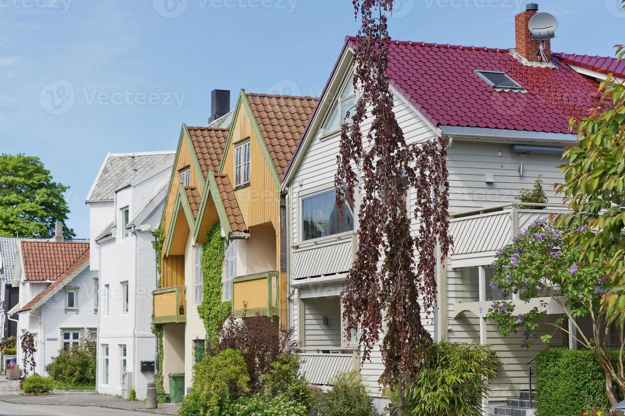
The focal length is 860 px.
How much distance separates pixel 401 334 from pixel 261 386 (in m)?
9.11

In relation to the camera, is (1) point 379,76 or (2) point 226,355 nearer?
(1) point 379,76

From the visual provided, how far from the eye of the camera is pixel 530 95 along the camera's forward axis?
21031 millimetres

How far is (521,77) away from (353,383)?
355 inches

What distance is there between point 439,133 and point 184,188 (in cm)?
1346

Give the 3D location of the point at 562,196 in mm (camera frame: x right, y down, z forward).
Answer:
(5920, -277, 20312)

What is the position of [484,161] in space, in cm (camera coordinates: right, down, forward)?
(389, -104, 1938)

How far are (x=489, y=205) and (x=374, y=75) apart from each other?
778 centimetres

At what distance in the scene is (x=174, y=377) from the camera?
1230 inches

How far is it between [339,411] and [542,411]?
4680mm

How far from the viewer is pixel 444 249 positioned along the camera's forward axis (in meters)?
12.2

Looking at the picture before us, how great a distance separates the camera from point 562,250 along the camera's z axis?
1542 cm

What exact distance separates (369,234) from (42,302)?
40082 millimetres

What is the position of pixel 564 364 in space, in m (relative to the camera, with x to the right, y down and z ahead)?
(4.65, 2.89, 15.81)

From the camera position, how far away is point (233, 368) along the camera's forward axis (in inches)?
790

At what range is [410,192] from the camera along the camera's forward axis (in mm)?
19906

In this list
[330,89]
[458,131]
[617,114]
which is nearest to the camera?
[617,114]

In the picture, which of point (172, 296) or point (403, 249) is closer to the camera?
point (403, 249)

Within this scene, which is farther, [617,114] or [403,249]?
[403,249]

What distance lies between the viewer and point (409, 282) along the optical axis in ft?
39.9

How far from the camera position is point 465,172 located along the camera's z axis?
19188 mm

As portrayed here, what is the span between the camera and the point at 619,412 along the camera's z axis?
39.3ft

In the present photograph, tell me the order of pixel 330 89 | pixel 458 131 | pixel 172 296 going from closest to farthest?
1. pixel 458 131
2. pixel 330 89
3. pixel 172 296
